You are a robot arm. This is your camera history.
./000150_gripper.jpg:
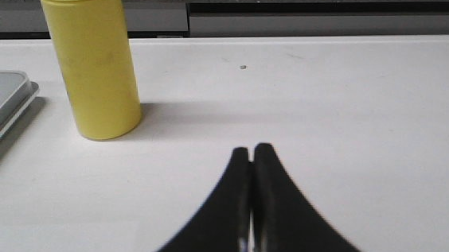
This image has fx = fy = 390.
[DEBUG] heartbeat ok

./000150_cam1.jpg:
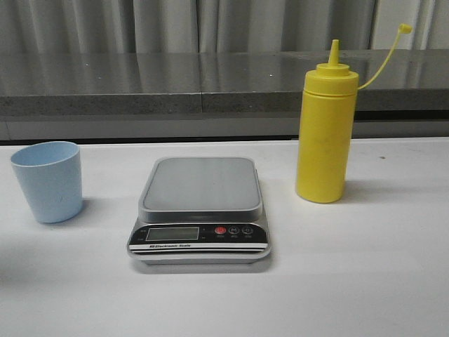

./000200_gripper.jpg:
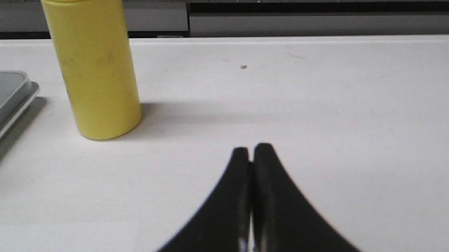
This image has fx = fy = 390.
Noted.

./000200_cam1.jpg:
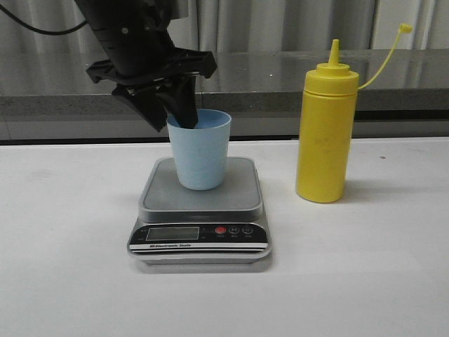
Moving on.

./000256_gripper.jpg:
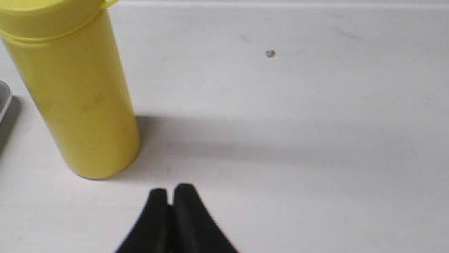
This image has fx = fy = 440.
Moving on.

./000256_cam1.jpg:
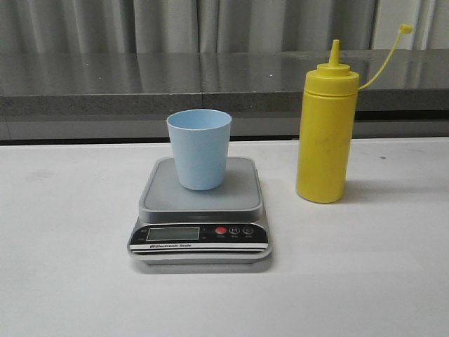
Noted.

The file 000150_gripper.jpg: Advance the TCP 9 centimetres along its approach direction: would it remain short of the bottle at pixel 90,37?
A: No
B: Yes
B
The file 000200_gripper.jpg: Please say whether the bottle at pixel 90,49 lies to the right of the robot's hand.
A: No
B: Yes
A
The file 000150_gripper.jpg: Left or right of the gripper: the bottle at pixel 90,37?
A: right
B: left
B
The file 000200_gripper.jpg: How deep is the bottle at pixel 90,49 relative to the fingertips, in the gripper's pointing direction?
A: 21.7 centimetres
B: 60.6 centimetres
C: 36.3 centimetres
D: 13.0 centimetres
A
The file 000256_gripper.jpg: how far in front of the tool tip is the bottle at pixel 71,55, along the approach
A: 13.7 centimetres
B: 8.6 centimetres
A
